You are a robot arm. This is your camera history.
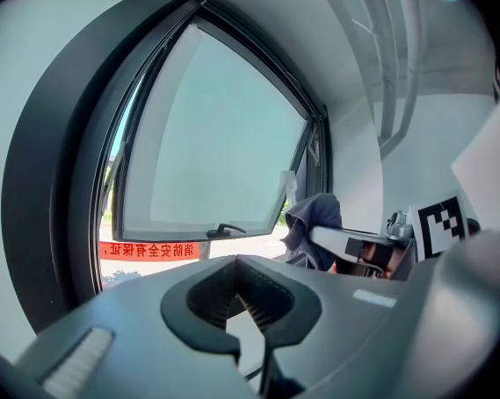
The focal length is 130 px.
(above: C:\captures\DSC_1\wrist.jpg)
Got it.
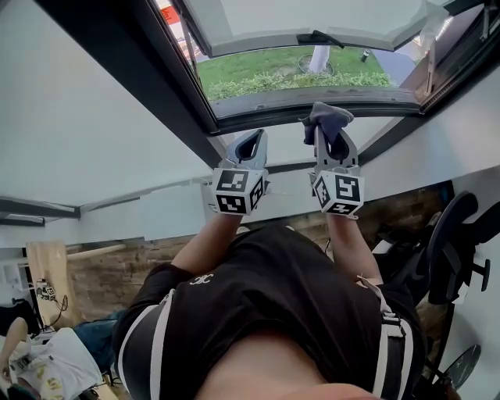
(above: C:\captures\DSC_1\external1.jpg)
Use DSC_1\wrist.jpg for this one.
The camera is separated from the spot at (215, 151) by 46 cm.
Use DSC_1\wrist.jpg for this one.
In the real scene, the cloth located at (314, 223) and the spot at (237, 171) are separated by 43 cm, point to point.
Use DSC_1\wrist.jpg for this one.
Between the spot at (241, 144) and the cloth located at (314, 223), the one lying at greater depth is the spot at (241, 144).
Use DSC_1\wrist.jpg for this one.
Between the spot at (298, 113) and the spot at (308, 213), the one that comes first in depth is the spot at (308, 213).
